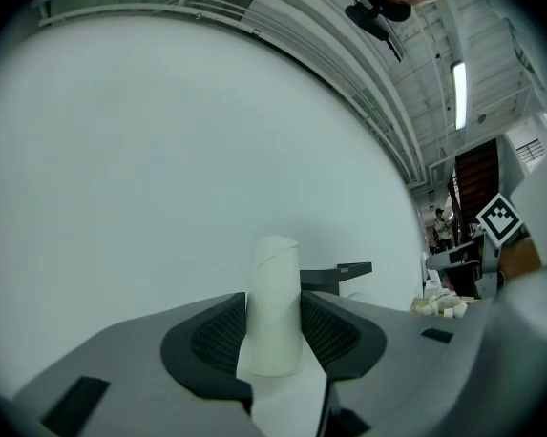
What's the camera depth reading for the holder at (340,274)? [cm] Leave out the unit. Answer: 18.3
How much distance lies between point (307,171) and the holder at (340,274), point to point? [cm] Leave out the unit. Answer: 29.9
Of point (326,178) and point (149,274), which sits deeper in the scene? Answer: point (326,178)
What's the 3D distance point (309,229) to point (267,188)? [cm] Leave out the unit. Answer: 13.4
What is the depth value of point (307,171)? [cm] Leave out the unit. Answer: 39.3
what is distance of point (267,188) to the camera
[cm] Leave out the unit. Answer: 29.6
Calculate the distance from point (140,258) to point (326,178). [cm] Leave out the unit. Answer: 49.0
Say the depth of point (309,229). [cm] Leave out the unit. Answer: 32.7
